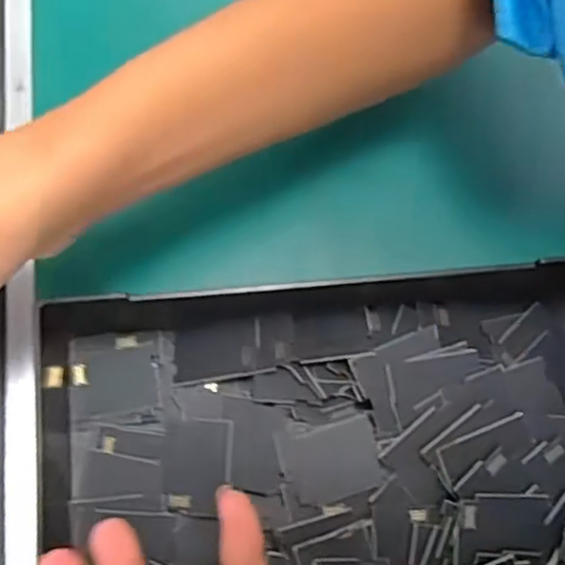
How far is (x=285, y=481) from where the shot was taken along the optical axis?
299 mm

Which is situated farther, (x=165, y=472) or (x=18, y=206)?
(x=165, y=472)

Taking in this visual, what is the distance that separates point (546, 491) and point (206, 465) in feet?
0.474

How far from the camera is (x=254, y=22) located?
0.296 meters

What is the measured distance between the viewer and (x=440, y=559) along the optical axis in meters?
0.289

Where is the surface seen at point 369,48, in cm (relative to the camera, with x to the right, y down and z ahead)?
(3.7, -10.1, 31.2)

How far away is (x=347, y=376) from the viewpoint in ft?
1.033

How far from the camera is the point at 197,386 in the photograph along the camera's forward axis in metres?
0.317

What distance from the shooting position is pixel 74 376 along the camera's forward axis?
31.8cm

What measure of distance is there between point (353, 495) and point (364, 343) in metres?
0.066

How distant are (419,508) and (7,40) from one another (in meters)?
0.332

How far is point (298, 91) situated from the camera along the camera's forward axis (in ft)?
1.002

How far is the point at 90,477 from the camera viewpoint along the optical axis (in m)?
0.303

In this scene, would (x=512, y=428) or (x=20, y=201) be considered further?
(x=512, y=428)

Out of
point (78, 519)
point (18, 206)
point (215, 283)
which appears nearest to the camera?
point (18, 206)

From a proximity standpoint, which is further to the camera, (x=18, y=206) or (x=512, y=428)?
(x=512, y=428)

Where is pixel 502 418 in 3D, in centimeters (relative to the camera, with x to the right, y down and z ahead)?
(9.3, 5.9, 30.4)

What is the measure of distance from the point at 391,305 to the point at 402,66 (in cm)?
10.8

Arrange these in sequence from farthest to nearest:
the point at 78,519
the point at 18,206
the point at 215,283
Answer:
the point at 215,283
the point at 78,519
the point at 18,206

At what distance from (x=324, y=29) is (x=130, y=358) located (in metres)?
0.169

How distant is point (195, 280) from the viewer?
14.28 inches

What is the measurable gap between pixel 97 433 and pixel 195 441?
4.6cm

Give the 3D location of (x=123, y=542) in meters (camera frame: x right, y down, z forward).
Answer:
(-0.048, 0.078, 0.203)
